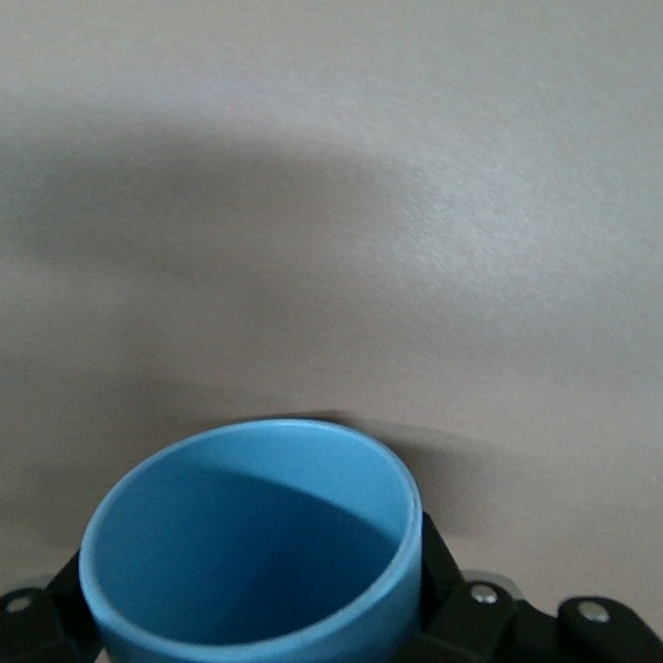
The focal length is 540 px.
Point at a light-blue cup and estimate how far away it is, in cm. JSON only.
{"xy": [261, 542], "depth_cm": 15.3}
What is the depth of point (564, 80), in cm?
13.3
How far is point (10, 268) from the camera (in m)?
0.15
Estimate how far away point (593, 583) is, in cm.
16.8
